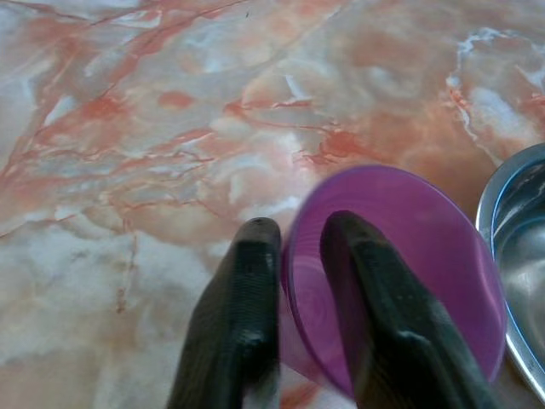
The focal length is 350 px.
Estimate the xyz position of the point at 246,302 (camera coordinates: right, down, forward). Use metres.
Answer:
(-0.005, 0.018, 0.062)

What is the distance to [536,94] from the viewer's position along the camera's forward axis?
279 millimetres

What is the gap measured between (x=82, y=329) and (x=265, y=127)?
0.163m

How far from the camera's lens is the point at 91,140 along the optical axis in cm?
23.1

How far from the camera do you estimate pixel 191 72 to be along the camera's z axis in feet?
0.893

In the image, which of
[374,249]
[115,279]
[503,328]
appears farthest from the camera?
[115,279]

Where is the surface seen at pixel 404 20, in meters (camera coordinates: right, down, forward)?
(0.127, -0.178, 0.328)

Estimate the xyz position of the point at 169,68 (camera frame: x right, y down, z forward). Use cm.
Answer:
(-8.2, -10.9, 27.3)

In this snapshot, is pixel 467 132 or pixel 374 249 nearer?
pixel 374 249

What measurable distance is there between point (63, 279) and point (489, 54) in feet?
1.227

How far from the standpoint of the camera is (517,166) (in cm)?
17.7

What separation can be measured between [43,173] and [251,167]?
13.1cm

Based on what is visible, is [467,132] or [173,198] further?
[467,132]

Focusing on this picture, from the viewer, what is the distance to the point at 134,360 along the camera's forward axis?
161 mm

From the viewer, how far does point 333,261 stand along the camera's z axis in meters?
0.090

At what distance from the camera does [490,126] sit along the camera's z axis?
25.6 centimetres

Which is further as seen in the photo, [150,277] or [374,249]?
[150,277]

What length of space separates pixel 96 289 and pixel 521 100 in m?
0.333

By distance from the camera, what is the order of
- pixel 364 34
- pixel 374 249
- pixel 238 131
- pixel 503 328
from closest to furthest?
pixel 374 249 < pixel 503 328 < pixel 238 131 < pixel 364 34

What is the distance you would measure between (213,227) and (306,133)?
96 millimetres

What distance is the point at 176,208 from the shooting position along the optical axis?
205mm

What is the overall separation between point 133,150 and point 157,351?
12.9 cm

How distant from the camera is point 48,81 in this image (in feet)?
0.861
